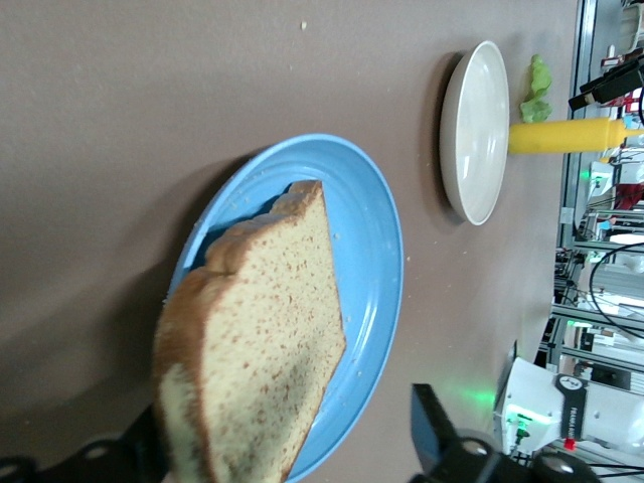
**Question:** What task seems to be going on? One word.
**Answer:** Sandwich-making

**Question:** What side-to-side motion aligns the claw with the bread seen at <257, 351>? Use inches.
**Answer:** 0.6 left

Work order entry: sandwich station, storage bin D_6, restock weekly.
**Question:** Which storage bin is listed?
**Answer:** Bin D_6

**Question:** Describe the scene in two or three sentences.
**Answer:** A slice of bread rests on a blue plate on a grayish-brown table, with a white dish, a yellow bottle and a piece of green lettuce farther away. Black gripper parts show at the edge of the view. Robotic equipment, cables and metal framing fill the background.

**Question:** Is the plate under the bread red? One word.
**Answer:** No

**Question:** Which way, up or down in the wrist camera picture, should the jaws move so they point straight at the bread seen at <257, 351>?
**Answer:** up

